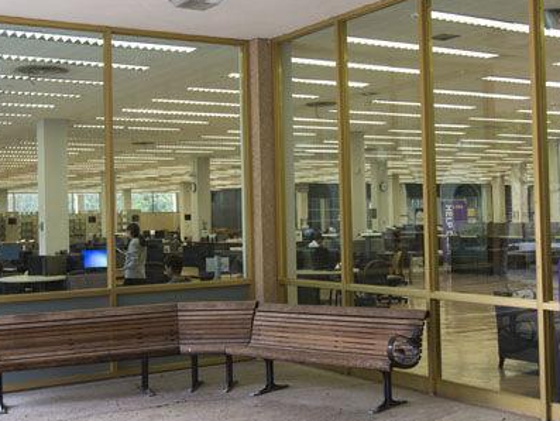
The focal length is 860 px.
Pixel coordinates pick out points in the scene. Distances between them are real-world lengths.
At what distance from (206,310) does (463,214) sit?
7.47ft

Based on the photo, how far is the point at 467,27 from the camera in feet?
21.9

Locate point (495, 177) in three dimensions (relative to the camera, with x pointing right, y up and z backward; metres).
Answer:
(1.60, 0.25, -6.34)

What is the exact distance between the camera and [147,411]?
6387 millimetres

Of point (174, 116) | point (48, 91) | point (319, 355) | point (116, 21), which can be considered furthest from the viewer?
point (174, 116)

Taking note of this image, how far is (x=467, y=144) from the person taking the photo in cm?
667

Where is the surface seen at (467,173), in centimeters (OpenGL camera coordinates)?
(145, 29, -663)

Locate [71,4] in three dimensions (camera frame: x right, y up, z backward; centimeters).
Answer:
(-169, 167, -698)

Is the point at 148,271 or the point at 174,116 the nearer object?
the point at 148,271

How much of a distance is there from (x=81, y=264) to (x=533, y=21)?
4.41 m

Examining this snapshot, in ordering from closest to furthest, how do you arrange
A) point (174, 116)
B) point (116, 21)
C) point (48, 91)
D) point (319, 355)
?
point (319, 355)
point (116, 21)
point (48, 91)
point (174, 116)

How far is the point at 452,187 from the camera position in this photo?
6696 mm

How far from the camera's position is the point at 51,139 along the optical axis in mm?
9488

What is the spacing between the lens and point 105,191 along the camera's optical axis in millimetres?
8077

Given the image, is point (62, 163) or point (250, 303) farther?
point (62, 163)

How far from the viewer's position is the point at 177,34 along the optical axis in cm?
818

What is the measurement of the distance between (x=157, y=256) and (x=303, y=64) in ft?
7.63

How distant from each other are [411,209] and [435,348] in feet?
3.63

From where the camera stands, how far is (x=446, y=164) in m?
6.72

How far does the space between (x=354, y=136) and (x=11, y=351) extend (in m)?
3.40

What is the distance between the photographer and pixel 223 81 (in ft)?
29.0

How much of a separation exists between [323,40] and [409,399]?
3.38 meters

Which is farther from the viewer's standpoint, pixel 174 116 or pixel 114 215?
pixel 174 116
